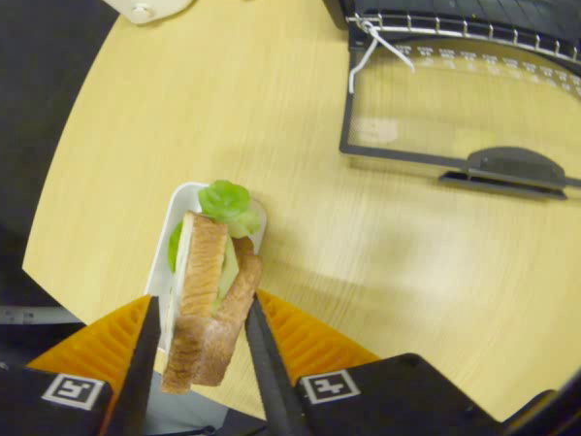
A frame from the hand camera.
1. Can you estimate how far the sandwich at (207, 296) is from the point at (195, 42)?
Around 360 mm
2. I need to know which is nearer the camera, the point at (136, 93) or the sandwich at (207, 296).
The sandwich at (207, 296)
3. Say the depth of the wooden table at (425, 276).
Around 225 mm
